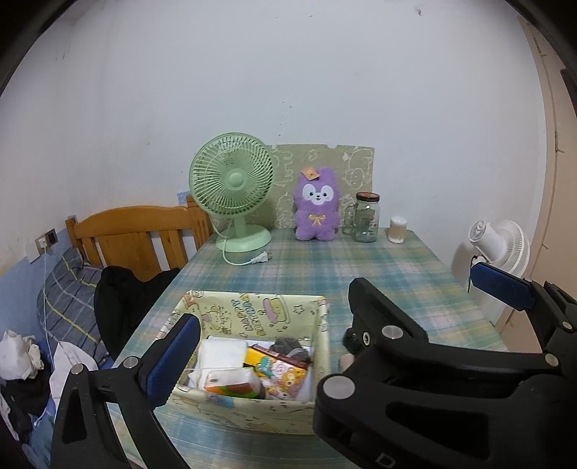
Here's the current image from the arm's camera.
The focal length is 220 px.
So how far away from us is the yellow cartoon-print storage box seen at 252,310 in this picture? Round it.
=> 0.29 metres
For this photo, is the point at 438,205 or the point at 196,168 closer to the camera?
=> The point at 196,168
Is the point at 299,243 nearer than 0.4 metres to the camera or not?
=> No
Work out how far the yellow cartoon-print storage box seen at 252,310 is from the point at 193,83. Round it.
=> 0.74 metres
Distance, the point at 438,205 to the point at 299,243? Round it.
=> 0.55 metres
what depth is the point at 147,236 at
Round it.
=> 0.78 metres
